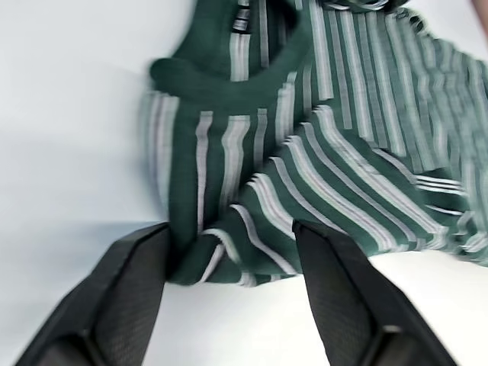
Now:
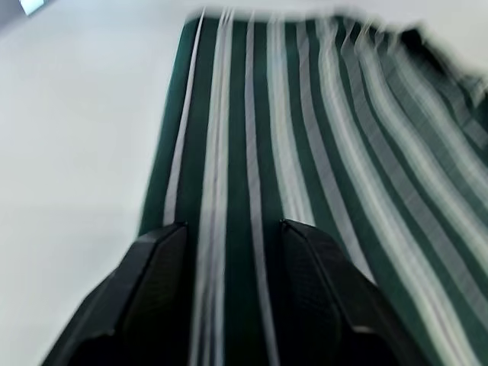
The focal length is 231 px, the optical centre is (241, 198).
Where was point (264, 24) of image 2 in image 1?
out of view
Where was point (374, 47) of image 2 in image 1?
out of view
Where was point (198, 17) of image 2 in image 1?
out of view
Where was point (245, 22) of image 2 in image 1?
out of view
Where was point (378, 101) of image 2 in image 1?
out of view
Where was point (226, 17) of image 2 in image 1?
out of view
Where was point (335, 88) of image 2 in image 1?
out of view
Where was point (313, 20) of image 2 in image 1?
out of view
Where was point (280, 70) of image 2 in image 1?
out of view
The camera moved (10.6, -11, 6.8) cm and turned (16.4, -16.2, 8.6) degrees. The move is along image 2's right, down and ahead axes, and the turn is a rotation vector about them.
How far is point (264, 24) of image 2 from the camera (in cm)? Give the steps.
In image 1: out of view, so can't triangulate
Depth ~ 19.6 cm
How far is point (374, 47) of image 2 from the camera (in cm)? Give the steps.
In image 1: out of view, so can't triangulate
Depth ~ 19.8 cm
